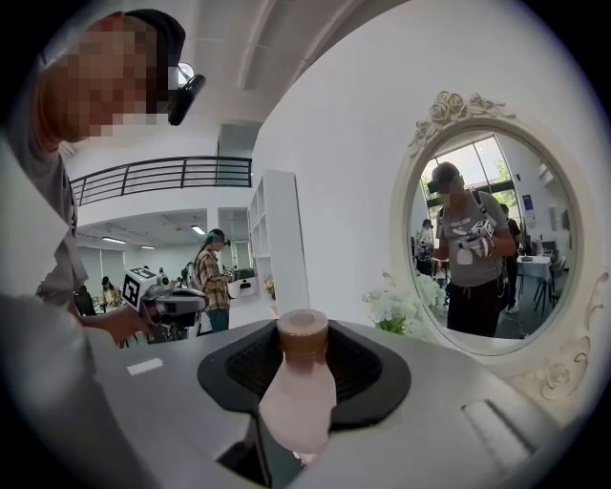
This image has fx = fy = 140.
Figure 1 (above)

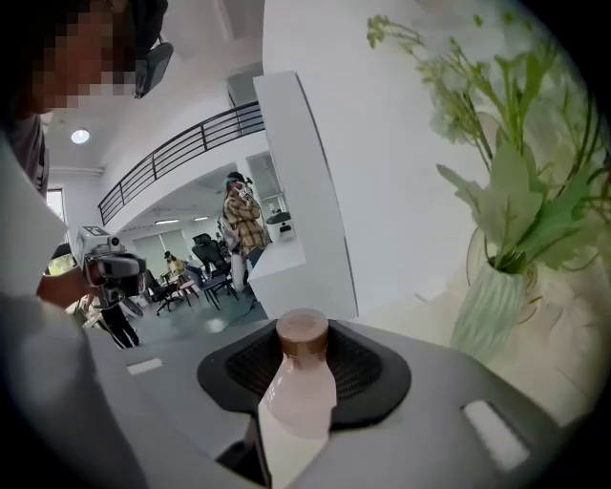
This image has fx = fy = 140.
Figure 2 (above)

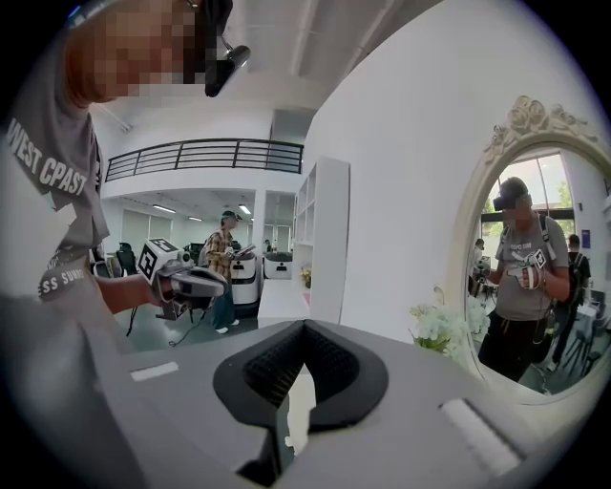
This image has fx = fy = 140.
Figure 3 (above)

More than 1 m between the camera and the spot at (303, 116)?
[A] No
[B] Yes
B
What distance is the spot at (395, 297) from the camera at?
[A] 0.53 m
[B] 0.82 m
A
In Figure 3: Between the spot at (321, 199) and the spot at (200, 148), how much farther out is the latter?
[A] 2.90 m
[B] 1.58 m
B
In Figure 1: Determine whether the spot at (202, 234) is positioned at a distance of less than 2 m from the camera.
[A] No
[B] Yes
A
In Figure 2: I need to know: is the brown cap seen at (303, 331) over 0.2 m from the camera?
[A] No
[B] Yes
A
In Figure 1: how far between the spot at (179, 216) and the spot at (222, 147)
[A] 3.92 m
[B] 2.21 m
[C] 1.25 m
B
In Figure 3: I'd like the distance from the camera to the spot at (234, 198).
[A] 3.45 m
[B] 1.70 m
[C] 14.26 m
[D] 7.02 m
A
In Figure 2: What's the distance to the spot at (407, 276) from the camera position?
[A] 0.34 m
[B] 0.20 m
A
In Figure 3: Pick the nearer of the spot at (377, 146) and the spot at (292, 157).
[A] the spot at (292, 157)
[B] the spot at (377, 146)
B
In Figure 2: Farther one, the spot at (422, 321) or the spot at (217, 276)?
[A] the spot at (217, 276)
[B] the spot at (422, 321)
A
